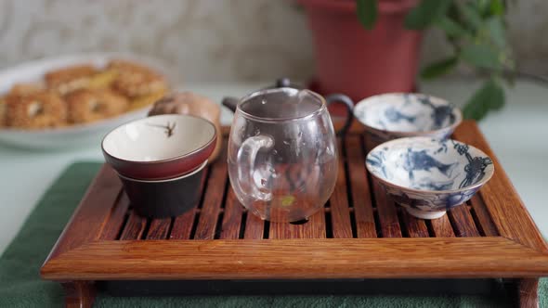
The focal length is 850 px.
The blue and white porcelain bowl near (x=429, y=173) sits 24.2 inches from the camera.
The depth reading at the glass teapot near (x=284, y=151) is 22.3 inches.
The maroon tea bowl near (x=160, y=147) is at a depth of 25.0 inches.
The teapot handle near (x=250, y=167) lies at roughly 22.4 inches from the camera.
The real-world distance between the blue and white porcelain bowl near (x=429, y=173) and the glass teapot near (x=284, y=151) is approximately 4.6 inches.
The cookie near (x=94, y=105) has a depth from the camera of 31.7 inches.
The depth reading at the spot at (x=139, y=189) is 23.1 inches.
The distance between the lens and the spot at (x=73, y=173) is 29.1 inches.
